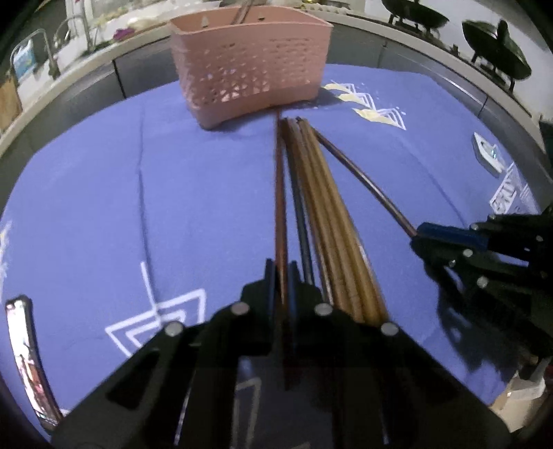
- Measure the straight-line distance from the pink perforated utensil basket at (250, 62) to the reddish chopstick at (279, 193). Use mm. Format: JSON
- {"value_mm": 127}
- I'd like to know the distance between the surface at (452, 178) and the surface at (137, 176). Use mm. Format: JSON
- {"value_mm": 336}
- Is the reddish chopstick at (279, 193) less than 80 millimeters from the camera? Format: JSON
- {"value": false}
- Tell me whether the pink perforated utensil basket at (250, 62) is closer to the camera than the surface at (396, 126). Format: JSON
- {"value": true}
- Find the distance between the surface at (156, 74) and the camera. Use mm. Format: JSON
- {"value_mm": 472}
